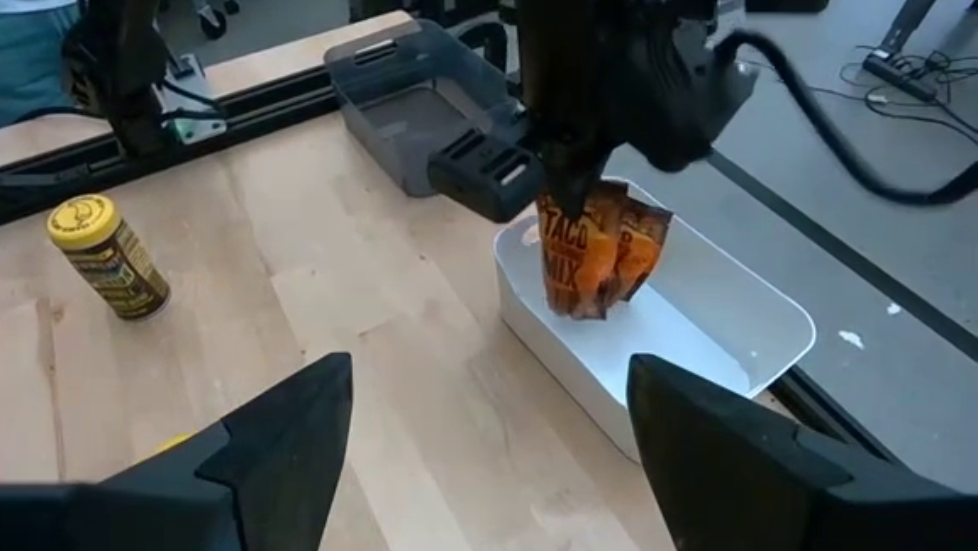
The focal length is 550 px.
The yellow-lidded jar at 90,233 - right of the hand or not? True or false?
false

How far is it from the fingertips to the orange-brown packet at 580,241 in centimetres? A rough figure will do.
28 cm

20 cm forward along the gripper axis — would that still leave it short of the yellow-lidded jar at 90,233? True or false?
true

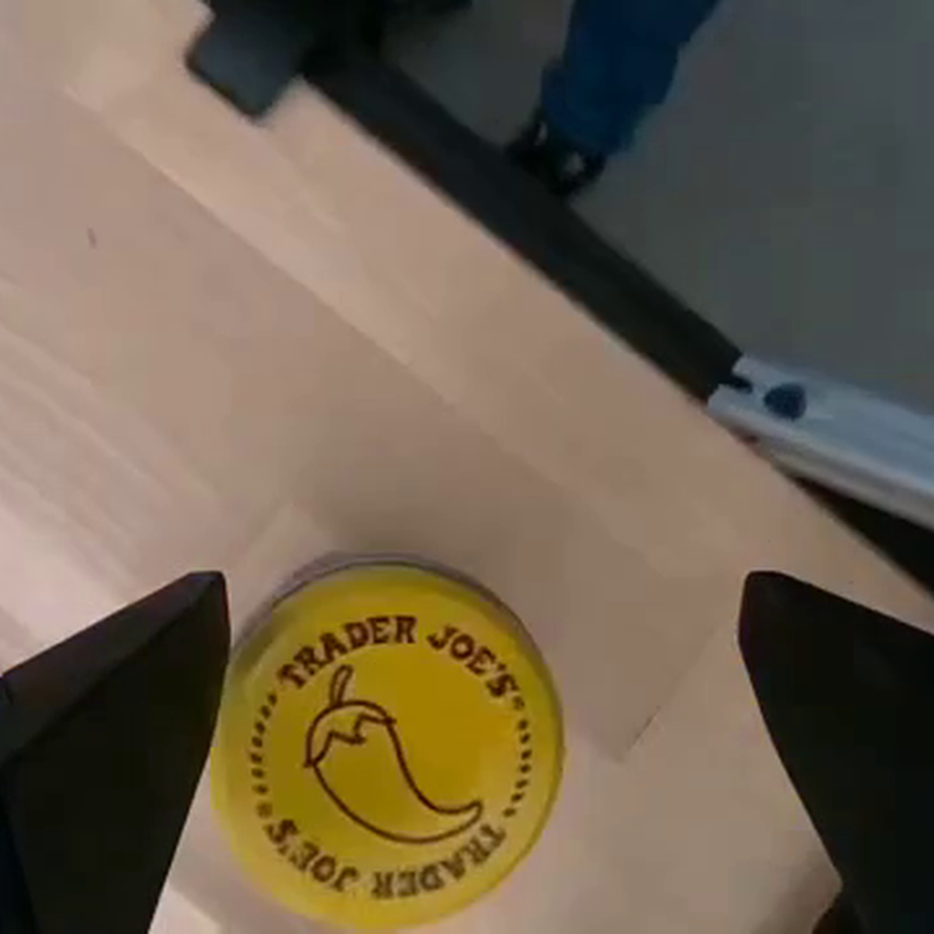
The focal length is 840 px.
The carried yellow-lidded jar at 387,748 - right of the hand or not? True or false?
false

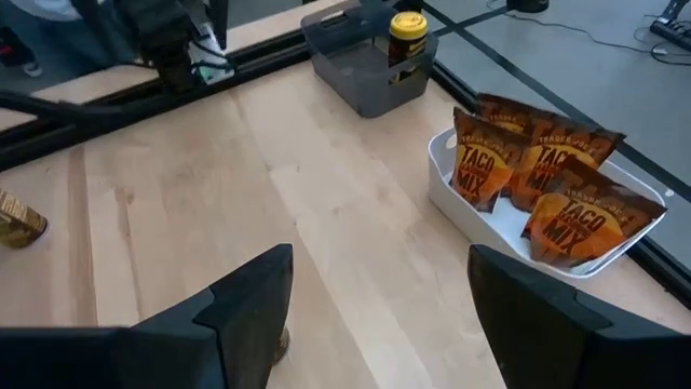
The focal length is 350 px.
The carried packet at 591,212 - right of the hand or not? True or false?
true

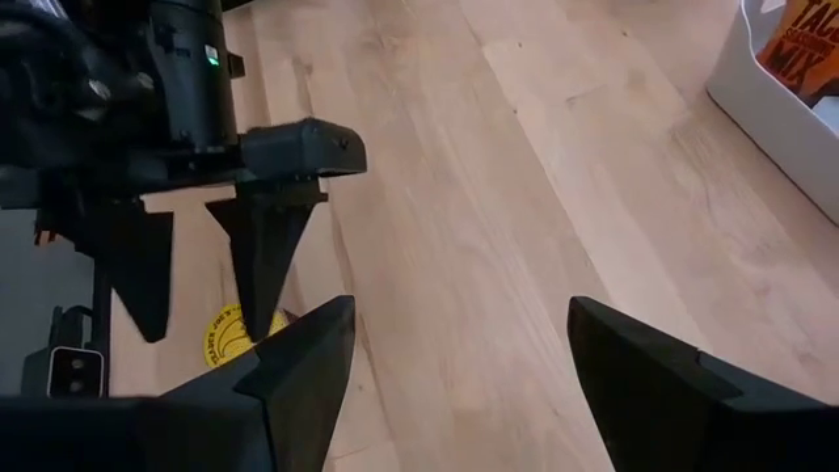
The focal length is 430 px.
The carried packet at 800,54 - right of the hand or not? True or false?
true

